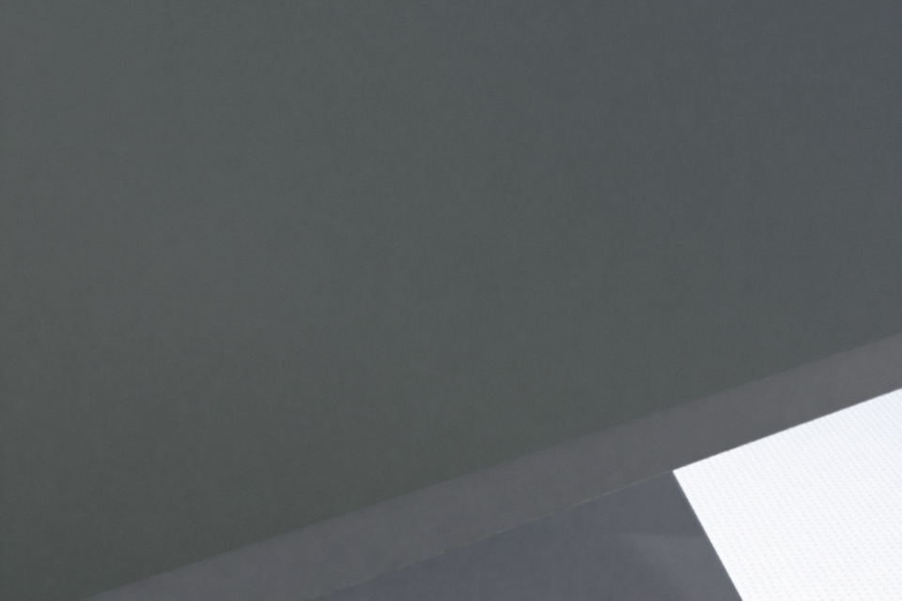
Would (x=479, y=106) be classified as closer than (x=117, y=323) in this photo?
No

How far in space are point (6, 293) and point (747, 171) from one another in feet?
0.403

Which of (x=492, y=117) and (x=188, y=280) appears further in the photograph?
(x=492, y=117)

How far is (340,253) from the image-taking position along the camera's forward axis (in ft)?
0.699

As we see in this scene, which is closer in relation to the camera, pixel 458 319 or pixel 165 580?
pixel 165 580

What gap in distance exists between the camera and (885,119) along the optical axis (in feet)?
0.922

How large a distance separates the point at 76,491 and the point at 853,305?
0.480 feet

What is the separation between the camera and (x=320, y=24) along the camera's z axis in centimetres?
20.2

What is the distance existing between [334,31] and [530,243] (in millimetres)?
47

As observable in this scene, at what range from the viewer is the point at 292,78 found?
0.202 m

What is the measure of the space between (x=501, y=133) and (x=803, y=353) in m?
0.083

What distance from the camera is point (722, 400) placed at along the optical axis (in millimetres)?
272

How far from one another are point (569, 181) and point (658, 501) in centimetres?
20.8

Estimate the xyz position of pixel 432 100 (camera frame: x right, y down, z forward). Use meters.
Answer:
(-0.002, -0.025, 0.217)

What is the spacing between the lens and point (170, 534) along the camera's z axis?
20.7 cm

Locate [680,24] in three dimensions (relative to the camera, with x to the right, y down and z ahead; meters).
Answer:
(0.033, -0.039, 0.243)

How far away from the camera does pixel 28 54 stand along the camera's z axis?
0.179 metres

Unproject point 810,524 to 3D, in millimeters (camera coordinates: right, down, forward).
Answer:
(414, 258, 1959)

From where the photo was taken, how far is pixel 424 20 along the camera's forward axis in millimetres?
212

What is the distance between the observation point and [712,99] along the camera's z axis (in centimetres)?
25.2

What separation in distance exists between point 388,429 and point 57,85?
0.069 m
